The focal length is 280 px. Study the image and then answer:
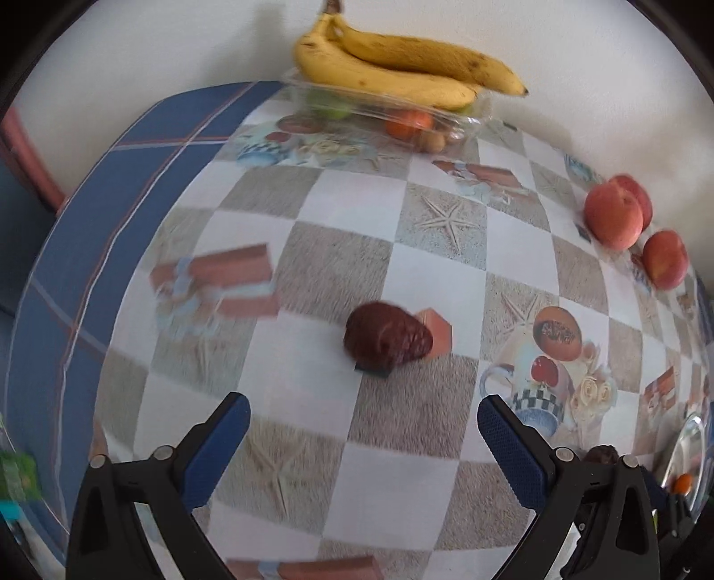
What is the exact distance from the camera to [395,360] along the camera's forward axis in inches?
5.01

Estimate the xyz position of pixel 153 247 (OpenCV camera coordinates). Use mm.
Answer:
(-159, -50, 160)

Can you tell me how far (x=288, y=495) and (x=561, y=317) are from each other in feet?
0.703

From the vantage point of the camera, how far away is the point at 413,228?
17.7 centimetres

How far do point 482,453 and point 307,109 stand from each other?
0.330m

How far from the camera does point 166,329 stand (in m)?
0.143

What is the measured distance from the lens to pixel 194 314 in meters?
0.148

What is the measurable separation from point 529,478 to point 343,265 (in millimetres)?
145

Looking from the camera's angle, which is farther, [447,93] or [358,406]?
[447,93]

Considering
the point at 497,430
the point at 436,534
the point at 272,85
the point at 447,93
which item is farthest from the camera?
the point at 272,85

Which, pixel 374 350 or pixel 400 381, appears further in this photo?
pixel 400 381

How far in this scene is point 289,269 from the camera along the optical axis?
16.1 cm

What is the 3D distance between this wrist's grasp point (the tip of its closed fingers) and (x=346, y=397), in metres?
0.017

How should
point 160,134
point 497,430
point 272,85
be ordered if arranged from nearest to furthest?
point 497,430, point 160,134, point 272,85

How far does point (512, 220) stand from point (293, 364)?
0.195 m

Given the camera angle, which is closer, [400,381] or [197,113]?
[400,381]

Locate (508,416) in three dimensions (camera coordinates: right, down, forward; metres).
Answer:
(0.053, 0.037, 0.084)

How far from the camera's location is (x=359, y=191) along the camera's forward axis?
0.186 m

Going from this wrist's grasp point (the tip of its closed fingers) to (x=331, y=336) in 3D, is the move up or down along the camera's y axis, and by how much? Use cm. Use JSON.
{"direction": "up", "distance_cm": 2.2}

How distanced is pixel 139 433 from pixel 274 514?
101 mm

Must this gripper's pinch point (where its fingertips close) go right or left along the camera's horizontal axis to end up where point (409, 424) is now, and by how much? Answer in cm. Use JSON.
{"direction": "right", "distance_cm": 2.6}

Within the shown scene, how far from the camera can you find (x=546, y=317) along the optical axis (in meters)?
0.163

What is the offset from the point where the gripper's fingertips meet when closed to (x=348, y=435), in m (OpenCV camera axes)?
(-0.007, 0.030, 0.005)

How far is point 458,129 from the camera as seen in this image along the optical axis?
0.595ft

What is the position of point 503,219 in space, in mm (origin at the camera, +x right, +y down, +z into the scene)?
(113, -75, 188)

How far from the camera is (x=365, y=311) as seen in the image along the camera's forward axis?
12.8 centimetres

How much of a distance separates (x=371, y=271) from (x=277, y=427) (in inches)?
4.14
